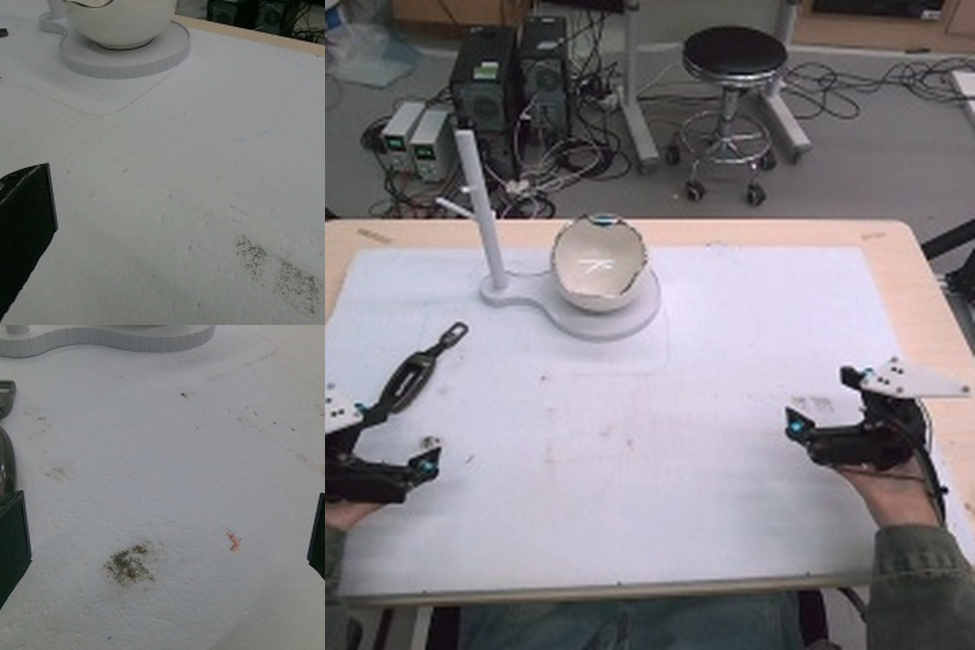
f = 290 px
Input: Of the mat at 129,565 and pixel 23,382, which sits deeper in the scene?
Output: Pixel 23,382.
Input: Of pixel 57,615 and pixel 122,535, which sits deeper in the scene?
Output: Pixel 122,535.
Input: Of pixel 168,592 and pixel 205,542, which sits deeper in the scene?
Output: Pixel 205,542.
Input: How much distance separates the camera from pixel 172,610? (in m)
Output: 0.125 metres.
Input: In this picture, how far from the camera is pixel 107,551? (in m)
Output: 0.138 metres.
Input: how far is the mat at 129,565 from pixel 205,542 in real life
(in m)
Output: 0.041 metres.
